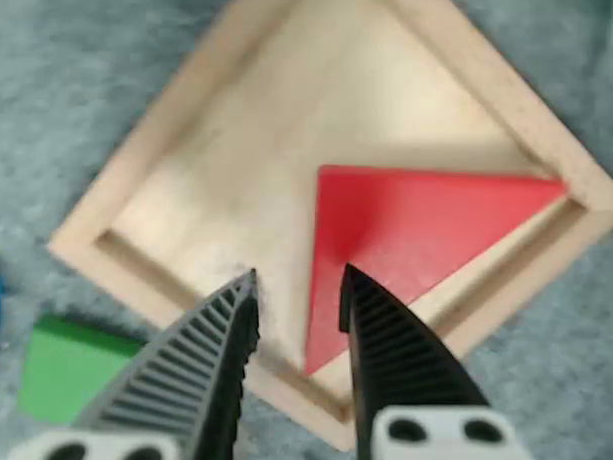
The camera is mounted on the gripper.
Any idea how far the point at 490,152 is from the tray seen at 137,157? 107 mm
What is the depth value of the point at 131,186? 138 mm
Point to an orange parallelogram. Not visible
